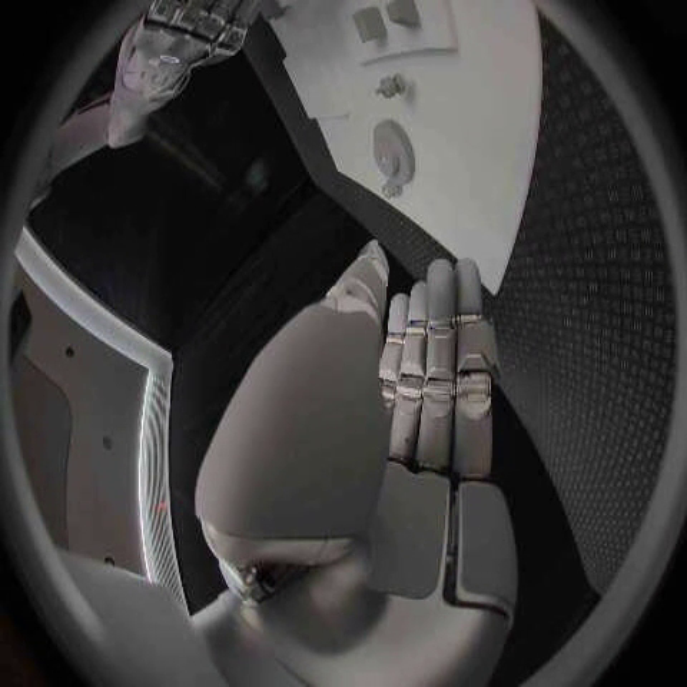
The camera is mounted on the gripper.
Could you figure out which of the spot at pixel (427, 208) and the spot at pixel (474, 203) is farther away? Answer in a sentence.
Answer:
Checking the spot at pixel (427, 208) against the spot at pixel (474, 203), the farther from the camera turns out to be the spot at pixel (427, 208).
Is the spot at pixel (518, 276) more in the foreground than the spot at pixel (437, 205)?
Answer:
yes
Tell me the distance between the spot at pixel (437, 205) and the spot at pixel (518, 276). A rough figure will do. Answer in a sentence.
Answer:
The segment joining the spot at pixel (437, 205) and the spot at pixel (518, 276) has a length of 0.09m.
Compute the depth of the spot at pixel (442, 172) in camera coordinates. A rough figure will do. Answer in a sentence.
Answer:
From where the picture was taken, the spot at pixel (442, 172) is about 0.13m away.
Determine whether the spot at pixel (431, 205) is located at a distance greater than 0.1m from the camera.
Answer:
yes
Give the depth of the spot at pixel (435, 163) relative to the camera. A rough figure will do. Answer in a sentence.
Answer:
The spot at pixel (435, 163) has a depth from the camera of 0.13m.
